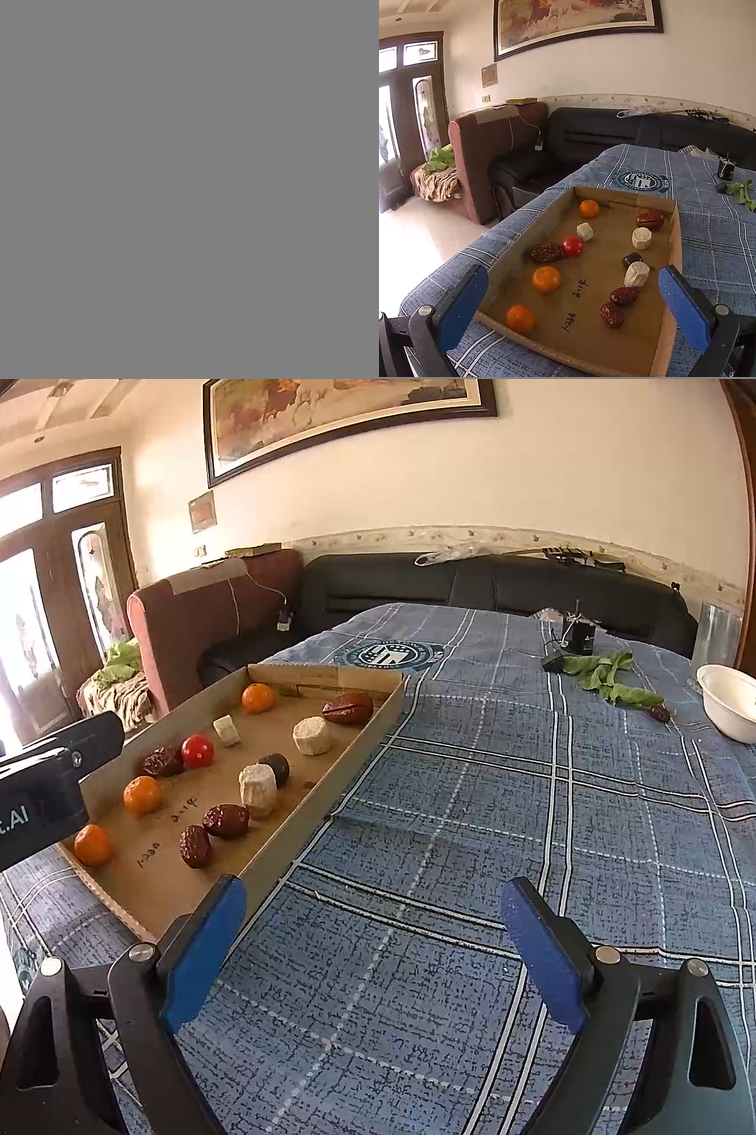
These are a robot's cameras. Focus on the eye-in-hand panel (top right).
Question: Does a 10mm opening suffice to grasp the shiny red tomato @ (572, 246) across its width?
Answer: no

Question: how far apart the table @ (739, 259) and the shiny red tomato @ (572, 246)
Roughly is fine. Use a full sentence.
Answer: The table @ (739, 259) and the shiny red tomato @ (572, 246) sit about 278mm from each other.

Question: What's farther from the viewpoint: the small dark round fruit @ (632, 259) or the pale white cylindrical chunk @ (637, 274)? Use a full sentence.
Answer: Comparing the pale white cylindrical chunk @ (637, 274) and the small dark round fruit @ (632, 259), the more distant object is the small dark round fruit.

